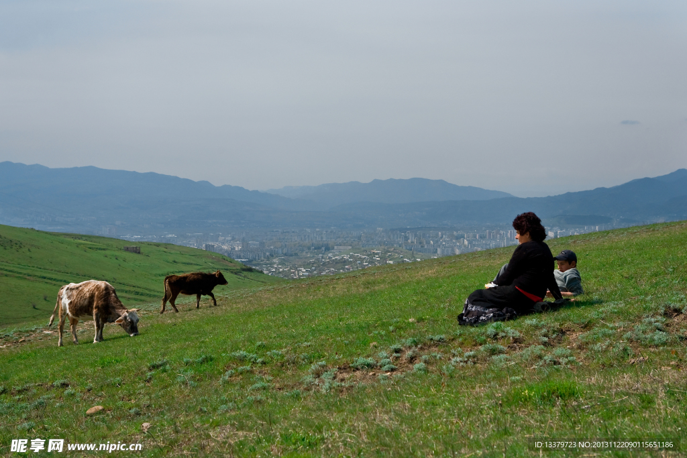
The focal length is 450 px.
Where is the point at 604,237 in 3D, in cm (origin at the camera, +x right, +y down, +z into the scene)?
(2540, 85, 4356)

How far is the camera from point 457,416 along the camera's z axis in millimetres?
6867

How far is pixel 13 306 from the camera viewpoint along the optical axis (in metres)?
62.3

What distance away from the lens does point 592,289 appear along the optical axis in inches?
669

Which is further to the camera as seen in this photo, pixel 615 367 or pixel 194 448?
pixel 615 367

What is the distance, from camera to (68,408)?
11.7 meters

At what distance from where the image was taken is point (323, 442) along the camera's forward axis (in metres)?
6.76

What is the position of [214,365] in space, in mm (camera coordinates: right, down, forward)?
(-3946, 4161, 13656)

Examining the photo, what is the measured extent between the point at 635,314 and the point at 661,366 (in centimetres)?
367

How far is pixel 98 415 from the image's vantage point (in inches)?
421

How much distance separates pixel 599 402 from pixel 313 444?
4253 millimetres

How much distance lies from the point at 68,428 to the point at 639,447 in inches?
417

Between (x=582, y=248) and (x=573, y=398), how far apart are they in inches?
1279

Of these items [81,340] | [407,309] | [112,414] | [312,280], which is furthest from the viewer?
[312,280]

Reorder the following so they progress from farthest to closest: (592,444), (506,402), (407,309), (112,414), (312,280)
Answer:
(312,280) > (407,309) > (112,414) > (506,402) > (592,444)

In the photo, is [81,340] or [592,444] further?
[81,340]

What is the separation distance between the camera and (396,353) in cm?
1210

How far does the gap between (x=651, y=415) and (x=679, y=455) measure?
117 centimetres

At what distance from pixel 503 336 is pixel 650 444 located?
6624mm

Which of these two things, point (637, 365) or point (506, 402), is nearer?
point (506, 402)

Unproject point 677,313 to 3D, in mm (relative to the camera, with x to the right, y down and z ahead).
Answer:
(8372, 2116, 11188)

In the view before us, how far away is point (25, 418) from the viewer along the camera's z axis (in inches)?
435

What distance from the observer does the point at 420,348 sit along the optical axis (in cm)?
1214
